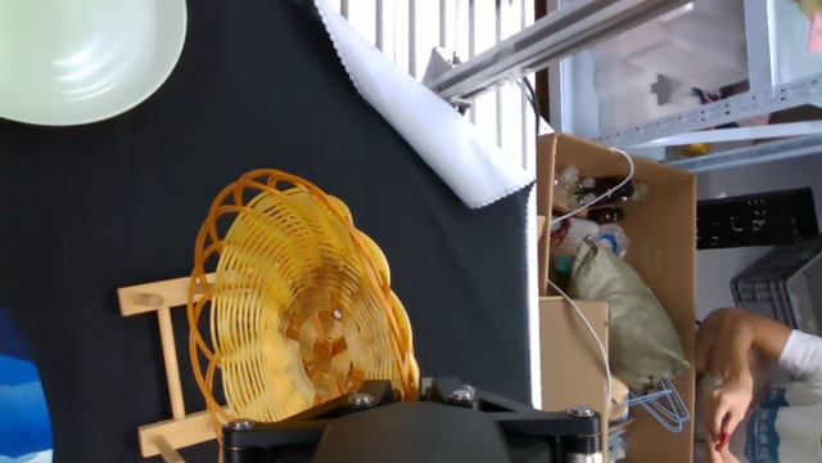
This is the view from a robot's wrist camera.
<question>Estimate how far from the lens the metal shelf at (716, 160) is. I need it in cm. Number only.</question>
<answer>185.8</answer>
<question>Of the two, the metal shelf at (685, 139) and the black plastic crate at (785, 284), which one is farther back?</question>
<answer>black plastic crate</answer>
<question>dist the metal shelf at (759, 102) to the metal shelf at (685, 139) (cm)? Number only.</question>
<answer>31.2</answer>
